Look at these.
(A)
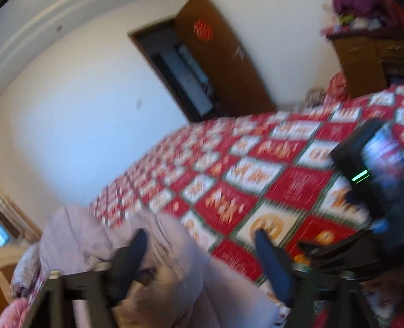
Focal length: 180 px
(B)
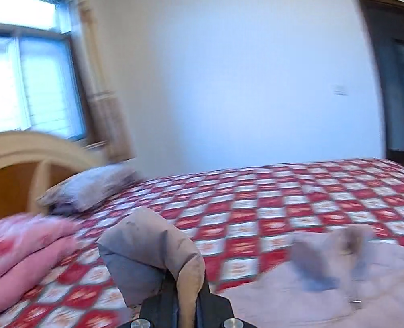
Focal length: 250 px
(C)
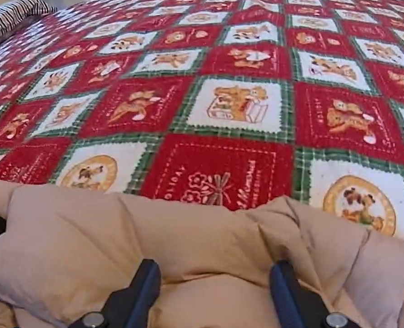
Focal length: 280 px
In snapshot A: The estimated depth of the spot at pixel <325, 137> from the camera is one foot.
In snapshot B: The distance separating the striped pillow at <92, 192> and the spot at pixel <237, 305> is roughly three feet.
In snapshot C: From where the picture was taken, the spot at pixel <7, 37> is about three feet away.
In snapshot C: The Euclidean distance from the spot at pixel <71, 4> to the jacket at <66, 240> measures six feet.
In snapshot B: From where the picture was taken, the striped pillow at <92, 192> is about four feet away.
